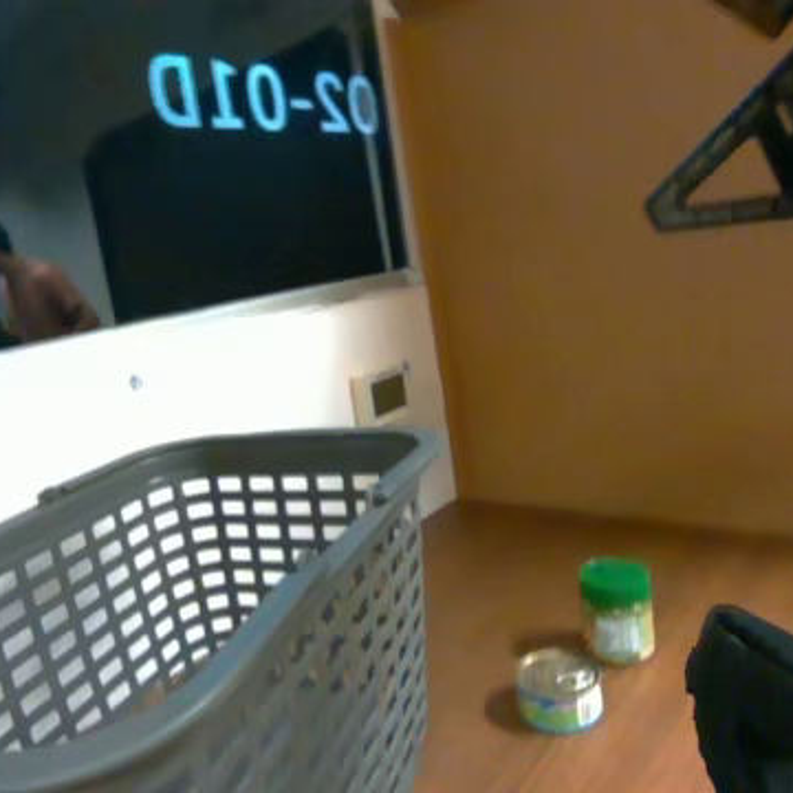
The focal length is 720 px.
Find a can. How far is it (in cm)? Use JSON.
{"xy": [556, 679], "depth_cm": 63.8}
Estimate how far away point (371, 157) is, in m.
1.14
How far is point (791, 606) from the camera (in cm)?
75.1
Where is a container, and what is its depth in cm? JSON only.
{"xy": [615, 580], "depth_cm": 69.5}
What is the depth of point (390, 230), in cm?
116.9
